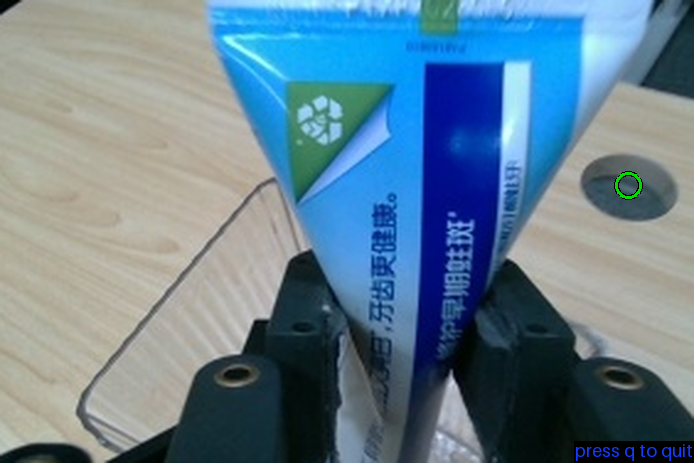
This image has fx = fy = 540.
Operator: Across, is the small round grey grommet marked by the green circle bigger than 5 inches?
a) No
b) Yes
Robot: a) No
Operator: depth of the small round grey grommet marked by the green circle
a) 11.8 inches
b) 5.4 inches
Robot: a) 11.8 inches
